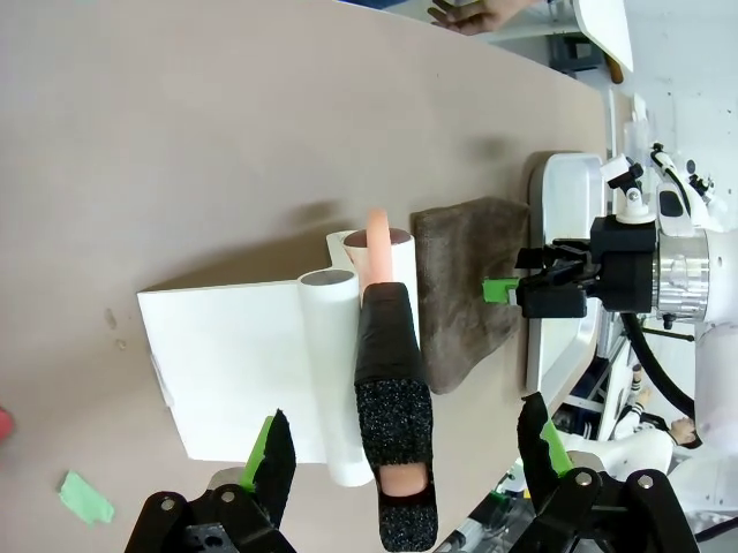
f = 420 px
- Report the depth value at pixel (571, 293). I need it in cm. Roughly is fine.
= 34
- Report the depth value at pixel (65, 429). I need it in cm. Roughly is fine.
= 16
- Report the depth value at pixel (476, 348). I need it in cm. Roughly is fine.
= 41
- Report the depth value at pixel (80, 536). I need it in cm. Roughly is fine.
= 17
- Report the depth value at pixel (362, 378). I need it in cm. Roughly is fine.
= 12
